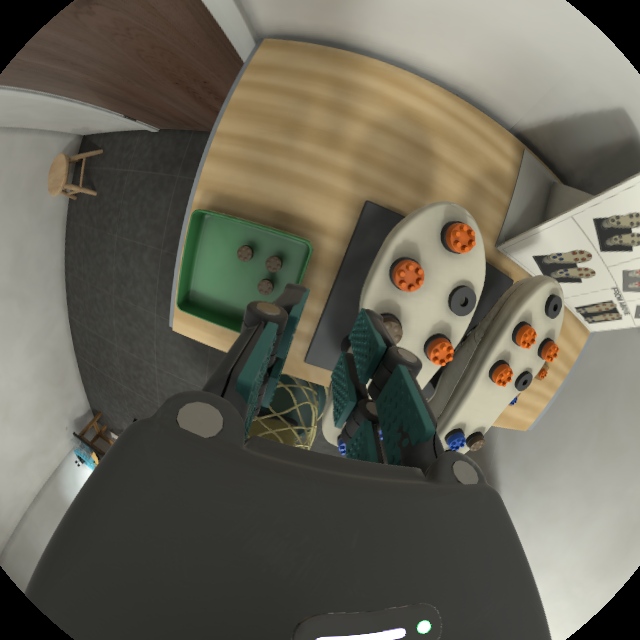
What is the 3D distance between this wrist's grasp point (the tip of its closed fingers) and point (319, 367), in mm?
262

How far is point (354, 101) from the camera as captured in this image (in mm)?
231

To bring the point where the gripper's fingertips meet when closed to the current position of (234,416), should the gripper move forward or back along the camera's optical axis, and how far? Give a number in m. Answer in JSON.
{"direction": "back", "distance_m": 0.089}

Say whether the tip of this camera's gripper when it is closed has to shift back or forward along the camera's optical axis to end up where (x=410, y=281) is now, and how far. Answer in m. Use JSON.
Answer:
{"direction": "forward", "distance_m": 0.033}

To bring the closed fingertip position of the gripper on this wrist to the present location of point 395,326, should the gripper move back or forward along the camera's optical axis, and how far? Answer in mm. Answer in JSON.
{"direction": "forward", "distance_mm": 46}

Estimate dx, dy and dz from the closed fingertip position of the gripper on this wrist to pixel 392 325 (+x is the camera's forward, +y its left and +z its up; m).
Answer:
(0.046, -0.053, 0.012)

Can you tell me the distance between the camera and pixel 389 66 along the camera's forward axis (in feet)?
0.656

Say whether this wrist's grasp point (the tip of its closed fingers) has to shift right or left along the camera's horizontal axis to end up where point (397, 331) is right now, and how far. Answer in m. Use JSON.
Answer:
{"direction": "right", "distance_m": 0.057}

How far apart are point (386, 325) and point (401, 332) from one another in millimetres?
14

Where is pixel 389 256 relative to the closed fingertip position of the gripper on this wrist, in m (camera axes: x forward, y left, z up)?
(0.041, -0.051, 0.063)

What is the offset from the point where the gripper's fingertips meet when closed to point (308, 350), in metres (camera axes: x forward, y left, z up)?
(0.232, 0.017, -0.029)

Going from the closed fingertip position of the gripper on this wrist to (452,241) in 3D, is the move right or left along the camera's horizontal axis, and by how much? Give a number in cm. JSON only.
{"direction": "right", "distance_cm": 9.3}

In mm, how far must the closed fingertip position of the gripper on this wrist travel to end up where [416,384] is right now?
62

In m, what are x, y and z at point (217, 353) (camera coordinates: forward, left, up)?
(1.294, 0.584, -0.191)

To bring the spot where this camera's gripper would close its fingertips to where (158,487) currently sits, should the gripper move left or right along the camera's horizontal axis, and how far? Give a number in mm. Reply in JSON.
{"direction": "left", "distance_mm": 20}

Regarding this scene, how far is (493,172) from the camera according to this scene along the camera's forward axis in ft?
0.819

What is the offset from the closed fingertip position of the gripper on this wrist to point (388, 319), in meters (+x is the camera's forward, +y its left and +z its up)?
(0.048, -0.051, 0.016)

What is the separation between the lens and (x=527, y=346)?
0.567 ft

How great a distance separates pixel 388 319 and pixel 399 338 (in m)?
0.017
